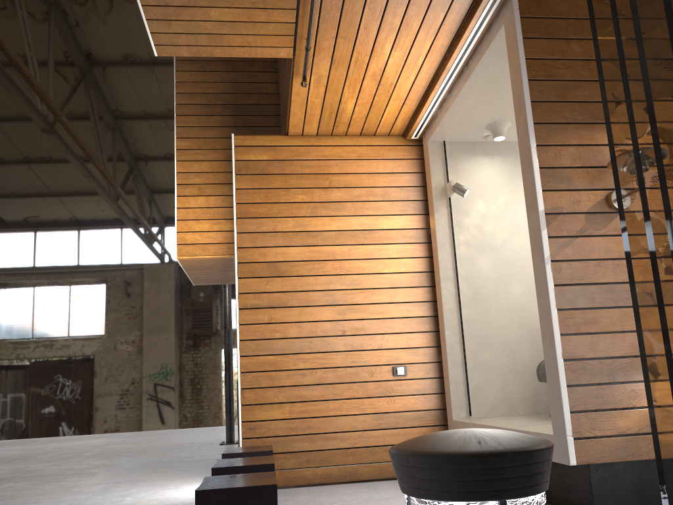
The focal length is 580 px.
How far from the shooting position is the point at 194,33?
3.74m

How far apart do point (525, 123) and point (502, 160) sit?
204 cm

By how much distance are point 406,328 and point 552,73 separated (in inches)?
96.1

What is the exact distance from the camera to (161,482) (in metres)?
5.52

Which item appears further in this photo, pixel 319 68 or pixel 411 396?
pixel 411 396

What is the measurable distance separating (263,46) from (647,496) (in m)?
3.58

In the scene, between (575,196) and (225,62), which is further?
(225,62)

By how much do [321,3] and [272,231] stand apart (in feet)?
6.75

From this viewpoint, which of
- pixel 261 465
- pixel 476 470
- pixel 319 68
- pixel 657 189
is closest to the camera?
pixel 657 189

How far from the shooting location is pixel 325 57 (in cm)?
409

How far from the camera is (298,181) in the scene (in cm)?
523

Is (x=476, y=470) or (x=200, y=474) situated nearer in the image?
(x=476, y=470)

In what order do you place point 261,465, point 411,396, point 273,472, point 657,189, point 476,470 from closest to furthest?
point 657,189, point 476,470, point 273,472, point 261,465, point 411,396

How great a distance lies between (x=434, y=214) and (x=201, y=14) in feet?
8.31

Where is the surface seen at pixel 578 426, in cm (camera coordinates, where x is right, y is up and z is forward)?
(125, -75, 301)

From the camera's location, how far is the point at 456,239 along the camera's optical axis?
5110 mm

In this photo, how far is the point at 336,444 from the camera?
15.9 ft

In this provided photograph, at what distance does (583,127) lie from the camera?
3.34 metres

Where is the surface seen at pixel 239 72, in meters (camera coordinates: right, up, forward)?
(-1.11, 2.39, 6.65)

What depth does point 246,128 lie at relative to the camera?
21.4 feet

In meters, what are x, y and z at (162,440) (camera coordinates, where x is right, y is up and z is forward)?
(-3.29, -3.00, 10.96)

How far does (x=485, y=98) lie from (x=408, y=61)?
0.73 meters

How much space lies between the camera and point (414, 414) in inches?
195
